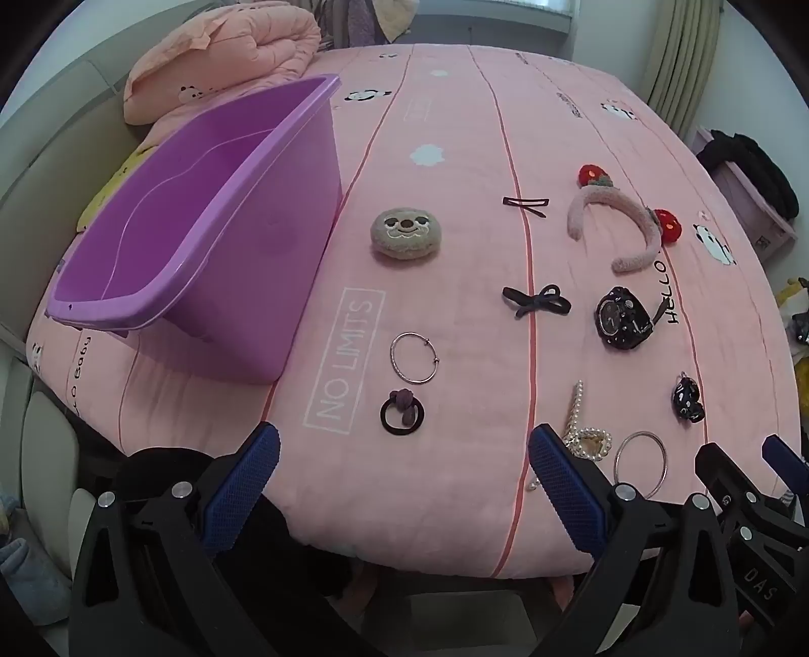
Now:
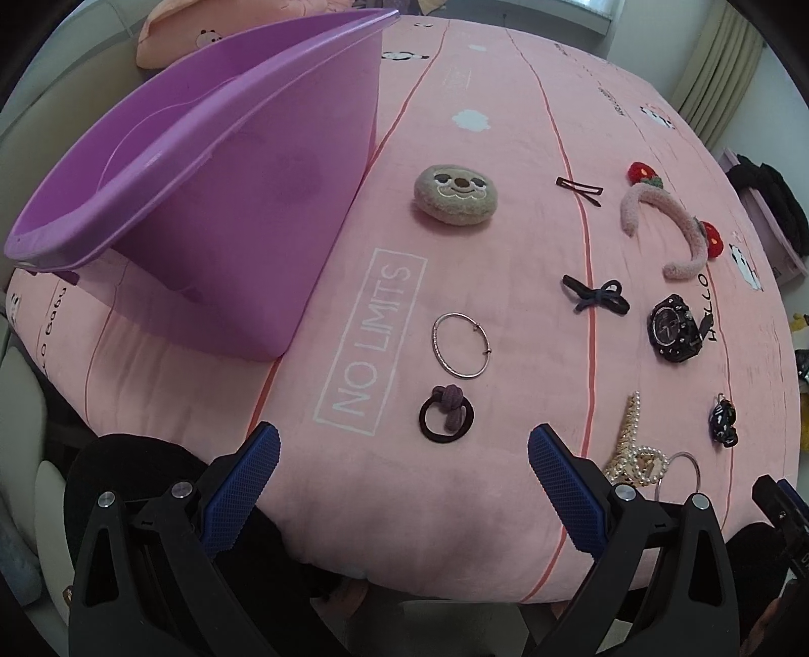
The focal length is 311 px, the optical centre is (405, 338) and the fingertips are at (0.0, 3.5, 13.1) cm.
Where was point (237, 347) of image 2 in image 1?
[243, 375]
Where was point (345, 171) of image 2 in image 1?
[317, 224]
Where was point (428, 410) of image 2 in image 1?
[387, 410]
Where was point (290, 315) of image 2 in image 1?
[282, 347]
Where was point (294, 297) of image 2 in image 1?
[284, 333]
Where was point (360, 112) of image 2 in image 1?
[324, 173]
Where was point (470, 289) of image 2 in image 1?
[422, 312]
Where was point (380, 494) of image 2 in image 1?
[356, 480]
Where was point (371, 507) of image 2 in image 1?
[350, 491]
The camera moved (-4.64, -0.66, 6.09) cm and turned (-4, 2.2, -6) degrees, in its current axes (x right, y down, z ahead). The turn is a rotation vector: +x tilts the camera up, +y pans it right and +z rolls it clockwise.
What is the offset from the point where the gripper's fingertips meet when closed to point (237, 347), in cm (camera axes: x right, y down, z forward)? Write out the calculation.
Same point in image 1: (243, 375)
Lens distortion: too large to triangulate
Depth ~ 19.5 cm
Right of the camera ~ -11.8 cm
Down from the camera ~ 0.6 cm
Offset = (right, down, depth) - fingertips = (-11.8, 0.6, 19.5) - (0.0, 3.5, 13.1) = (-11.8, -2.9, 6.4) cm
Between the fingers? no
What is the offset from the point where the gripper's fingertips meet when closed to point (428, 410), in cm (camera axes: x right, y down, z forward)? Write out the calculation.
Same point in image 1: (387, 410)
Lens distortion: small
Without the rotation = (387, 410) rotated by (4, -2.2, 6) degrees = (369, 385)
Disparity in x = 369 - 428 = -59 px
Pixels from centre = 369 - 405 = -36 px
Depth = (focal length * move right - pixels from centre * move ahead) / disparity = (311 * (-4.64) - (-36) * 6.09) / (-59) = (-1443.04 - (-219.24)) / (-59) = -1223.8 / (-59) = 20.7 cm
Right of the camera = (x - centre x) * depth / focal length = (428 - 405) * 20.7 / 311 = 1.5 cm
Down from the camera = (y - centre y) * depth / focal length = (410 - 338) * 20.7 / 311 = 4.8 cm
Offset = (right, down, depth) - fingertips = (1.5, 4.8, 20.7) - (0.0, 3.5, 13.1) = (1.5, 1.3, 7.6) cm
Between the fingers? no
